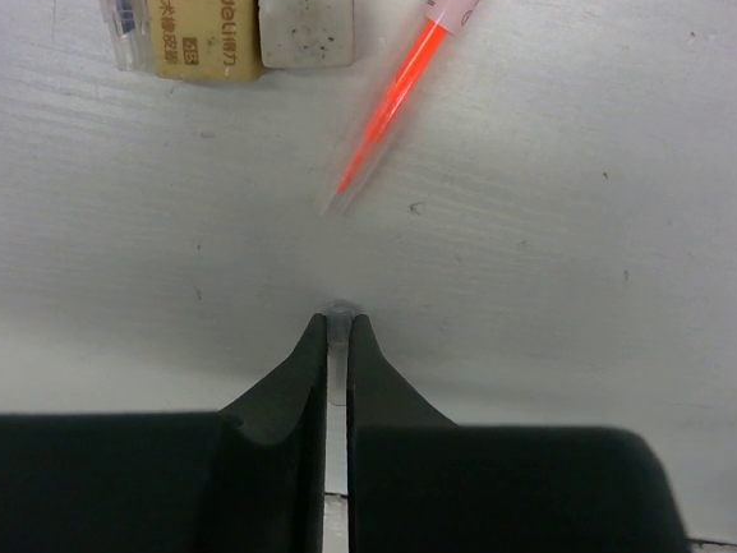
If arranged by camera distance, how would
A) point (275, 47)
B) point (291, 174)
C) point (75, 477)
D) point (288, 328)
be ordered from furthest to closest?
point (288, 328), point (291, 174), point (275, 47), point (75, 477)

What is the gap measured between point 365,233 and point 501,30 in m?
0.060

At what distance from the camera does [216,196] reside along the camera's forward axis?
5.23 inches

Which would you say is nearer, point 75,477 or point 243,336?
point 75,477

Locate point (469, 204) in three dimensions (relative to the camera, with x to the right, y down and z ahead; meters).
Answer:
(0.027, -0.019, 0.134)

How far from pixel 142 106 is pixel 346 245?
0.063m

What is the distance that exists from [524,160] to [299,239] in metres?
0.064

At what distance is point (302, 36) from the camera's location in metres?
0.106

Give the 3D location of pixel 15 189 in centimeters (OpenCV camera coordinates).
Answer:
(-9.5, -2.3, 13.1)

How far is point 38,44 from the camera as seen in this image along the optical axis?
0.116 m

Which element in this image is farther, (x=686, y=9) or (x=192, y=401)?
(x=192, y=401)

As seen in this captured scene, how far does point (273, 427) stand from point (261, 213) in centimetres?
7.4

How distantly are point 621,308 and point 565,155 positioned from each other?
5.2 cm

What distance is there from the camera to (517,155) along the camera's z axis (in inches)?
5.05

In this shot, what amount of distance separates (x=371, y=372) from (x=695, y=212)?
0.102 meters

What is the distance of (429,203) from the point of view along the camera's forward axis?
0.134 m

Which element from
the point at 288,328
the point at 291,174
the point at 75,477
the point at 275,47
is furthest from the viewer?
the point at 288,328

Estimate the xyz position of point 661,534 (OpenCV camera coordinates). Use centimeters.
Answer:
(1.8, 1.6, 3.0)

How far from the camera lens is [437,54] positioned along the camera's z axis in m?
0.117

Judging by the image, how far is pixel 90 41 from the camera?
4.54 inches

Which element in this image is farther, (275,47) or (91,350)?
(91,350)

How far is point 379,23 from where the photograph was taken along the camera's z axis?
11.4 cm

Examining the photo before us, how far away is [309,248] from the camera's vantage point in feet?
0.458
